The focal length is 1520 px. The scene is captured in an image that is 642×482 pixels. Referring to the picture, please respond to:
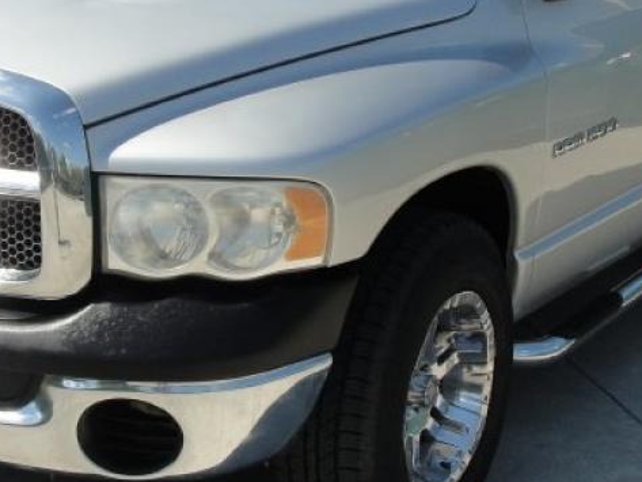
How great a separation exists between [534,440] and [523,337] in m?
0.40

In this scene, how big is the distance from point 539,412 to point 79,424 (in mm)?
2104

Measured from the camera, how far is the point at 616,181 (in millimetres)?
4568

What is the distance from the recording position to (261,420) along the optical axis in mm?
3137

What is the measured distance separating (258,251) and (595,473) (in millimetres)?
1698

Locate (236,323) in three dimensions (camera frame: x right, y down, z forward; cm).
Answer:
(-17, 17, 303)

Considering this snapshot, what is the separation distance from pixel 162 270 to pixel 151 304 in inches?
2.9

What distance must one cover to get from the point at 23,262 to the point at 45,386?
256mm

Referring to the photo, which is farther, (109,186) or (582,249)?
(582,249)

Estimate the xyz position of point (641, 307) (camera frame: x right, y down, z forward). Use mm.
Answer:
(1244, 258, 6024)

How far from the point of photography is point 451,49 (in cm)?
370

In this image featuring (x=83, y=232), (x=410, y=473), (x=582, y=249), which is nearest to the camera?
(x=83, y=232)

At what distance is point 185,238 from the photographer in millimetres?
3046

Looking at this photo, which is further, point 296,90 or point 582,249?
point 582,249

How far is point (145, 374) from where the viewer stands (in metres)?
3.00

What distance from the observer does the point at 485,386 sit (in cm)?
388

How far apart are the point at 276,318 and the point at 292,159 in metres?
0.32

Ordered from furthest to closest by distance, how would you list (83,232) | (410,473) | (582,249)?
(582,249), (410,473), (83,232)

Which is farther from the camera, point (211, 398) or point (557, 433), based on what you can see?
point (557, 433)

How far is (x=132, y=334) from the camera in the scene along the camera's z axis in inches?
118

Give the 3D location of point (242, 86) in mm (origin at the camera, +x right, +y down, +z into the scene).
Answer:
(-167, -329, 3225)

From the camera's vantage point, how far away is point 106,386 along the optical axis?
3030 millimetres

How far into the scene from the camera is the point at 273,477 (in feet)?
11.6
